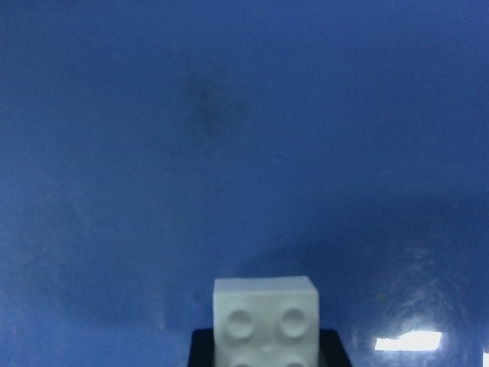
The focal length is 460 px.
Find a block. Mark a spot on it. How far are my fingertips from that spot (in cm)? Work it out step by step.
Where the fingertips would meet: at (269, 353), depth ≈ 16.0 cm
Block: at (265, 316), depth ≈ 14.5 cm
Forward = object depth - fingertip depth = 14.5 - 16.0 = -1.5 cm
Right of the fingertips ≈ -0.2 cm
Down from the fingertips ≈ -1.7 cm
Total distance = sqrt(forward^2 + right^2 + down^2) = sqrt((-1.5)^2 + (-0.2)^2 + (-1.7)^2) = 2.3 cm
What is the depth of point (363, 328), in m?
0.168
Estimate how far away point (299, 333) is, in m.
0.145
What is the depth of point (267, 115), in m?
0.166
